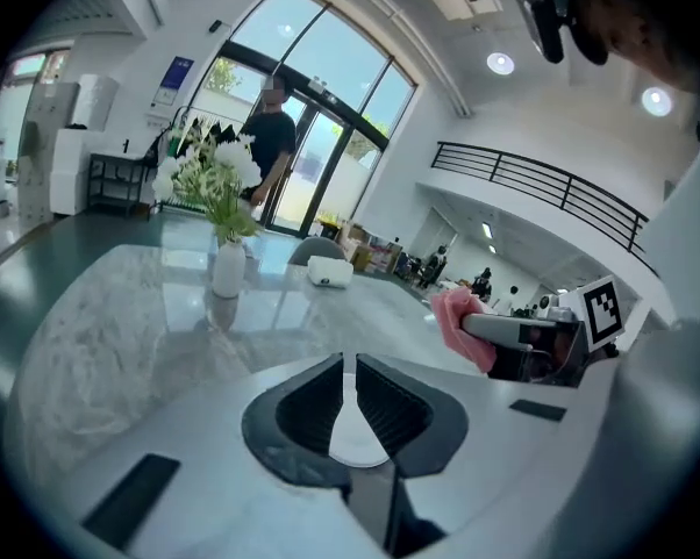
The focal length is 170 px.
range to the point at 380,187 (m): 3.27
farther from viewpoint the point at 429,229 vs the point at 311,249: point at 429,229
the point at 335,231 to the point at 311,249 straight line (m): 2.71
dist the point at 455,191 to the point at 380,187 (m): 1.61
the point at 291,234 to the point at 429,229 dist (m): 3.74
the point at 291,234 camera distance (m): 3.27
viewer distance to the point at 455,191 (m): 3.12
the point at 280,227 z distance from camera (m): 3.08
